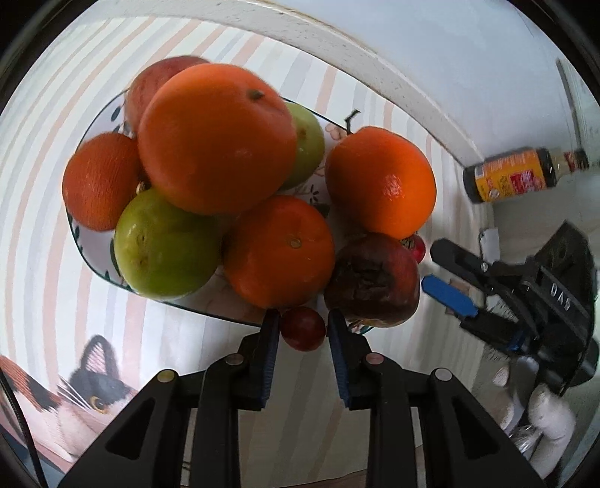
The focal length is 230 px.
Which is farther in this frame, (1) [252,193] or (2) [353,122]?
(2) [353,122]

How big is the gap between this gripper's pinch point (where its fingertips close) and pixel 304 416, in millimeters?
113

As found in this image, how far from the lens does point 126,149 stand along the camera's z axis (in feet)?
0.252

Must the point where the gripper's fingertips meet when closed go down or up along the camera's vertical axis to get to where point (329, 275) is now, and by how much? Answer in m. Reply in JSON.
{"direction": "up", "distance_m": 0.023}

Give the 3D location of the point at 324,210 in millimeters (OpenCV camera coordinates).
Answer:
(18, -35, 175)

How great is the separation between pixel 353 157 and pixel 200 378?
0.134 metres

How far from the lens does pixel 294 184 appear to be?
126 mm

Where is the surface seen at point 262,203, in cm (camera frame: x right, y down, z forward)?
(-1.9, -2.5, 11.1)

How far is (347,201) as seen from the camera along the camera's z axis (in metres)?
0.139

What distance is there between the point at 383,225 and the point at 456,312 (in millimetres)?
113

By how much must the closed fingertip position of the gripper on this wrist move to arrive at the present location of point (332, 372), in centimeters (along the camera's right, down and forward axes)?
(2.7, 6.7, 5.0)

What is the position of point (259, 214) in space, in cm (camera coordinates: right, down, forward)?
(-2.0, -2.0, 10.8)

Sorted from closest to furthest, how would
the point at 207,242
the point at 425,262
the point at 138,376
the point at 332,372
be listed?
the point at 207,242
the point at 138,376
the point at 332,372
the point at 425,262

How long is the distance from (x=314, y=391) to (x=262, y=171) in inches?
6.95

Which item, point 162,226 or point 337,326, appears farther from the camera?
point 337,326

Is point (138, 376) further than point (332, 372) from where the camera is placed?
No

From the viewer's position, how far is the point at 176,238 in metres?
0.079

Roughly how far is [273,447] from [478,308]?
0.726 feet

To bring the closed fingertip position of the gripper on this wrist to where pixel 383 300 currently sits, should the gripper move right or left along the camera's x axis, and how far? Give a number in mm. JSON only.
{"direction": "right", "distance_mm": 44}

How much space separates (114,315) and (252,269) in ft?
0.358

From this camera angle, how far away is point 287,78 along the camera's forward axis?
0.580 feet

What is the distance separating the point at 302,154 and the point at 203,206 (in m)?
0.062

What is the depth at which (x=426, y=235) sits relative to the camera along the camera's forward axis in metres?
0.241

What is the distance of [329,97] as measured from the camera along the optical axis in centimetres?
19.5

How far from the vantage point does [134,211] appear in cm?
7.4

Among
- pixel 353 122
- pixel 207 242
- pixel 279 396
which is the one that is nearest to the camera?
pixel 207 242

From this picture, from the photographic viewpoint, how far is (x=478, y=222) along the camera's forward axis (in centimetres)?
32.0
